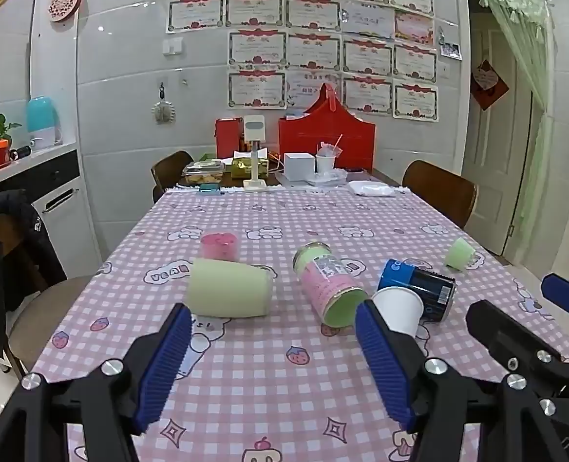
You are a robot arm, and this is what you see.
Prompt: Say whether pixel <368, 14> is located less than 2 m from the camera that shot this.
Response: yes

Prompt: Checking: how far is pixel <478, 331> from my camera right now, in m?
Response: 0.110 m

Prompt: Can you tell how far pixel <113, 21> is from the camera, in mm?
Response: 1054 mm

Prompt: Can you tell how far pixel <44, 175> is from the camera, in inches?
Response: 40.5 in

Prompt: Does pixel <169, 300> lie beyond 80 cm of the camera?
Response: no

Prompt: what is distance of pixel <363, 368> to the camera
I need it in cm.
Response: 32.1 cm

